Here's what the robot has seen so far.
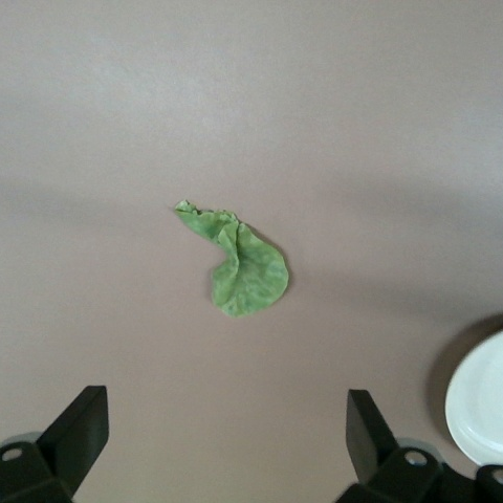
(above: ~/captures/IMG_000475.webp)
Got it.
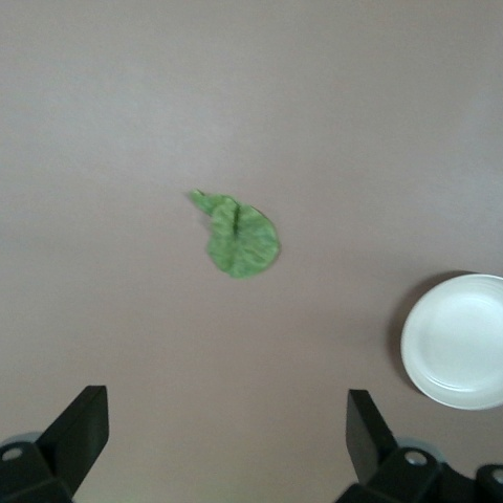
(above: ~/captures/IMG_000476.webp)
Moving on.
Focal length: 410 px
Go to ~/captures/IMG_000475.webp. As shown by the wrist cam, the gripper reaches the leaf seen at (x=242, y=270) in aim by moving up.
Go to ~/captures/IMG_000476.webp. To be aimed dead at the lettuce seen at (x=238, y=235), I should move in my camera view up.
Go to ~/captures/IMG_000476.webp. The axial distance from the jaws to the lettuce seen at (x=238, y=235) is 0.421 meters.
